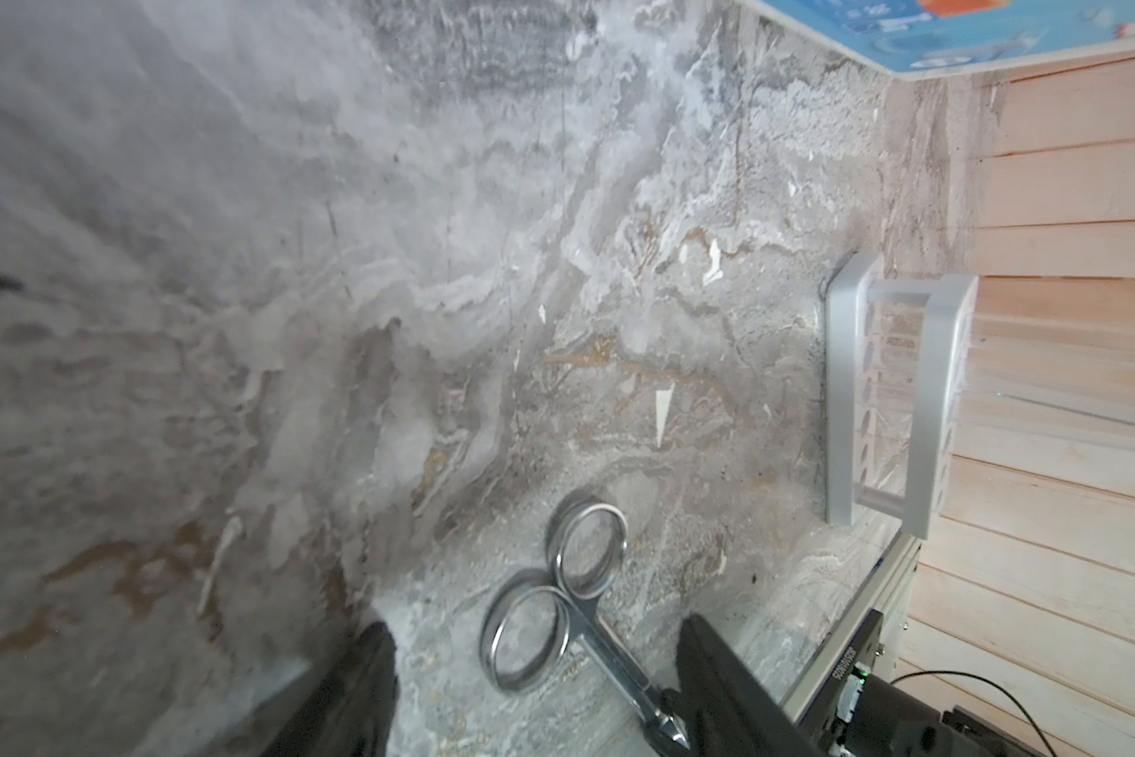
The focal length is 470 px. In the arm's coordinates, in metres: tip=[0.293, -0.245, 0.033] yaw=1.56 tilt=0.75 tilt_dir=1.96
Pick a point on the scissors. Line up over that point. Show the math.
Scissors: at (573, 592)
Spot straight below the gripper: (469, 594)
Error right in the picture ~ 0.036 m
Error up in the picture ~ -0.016 m
Picture right, in the arm's axes = (cos(yaw), sin(yaw)) = (cos(1.56), sin(1.56)) = (0.011, 1.000)
Picture up, in the arm's axes = (-sin(yaw), cos(yaw)) = (-1.000, 0.011)
Move = error right * picture right + error up * picture up = 0.036 * (0.011, 1.000) + (-0.016) * (-1.000, 0.011) = (0.016, 0.036) m
Goal = tip + move = (0.293, -0.245) + (0.016, 0.036) = (0.309, -0.209) m
Length of the move = sqrt(0.016**2 + 0.036**2) = 0.039 m
Lined up before moving (within 0.02 m)? 0.039 >= 0.02, so no
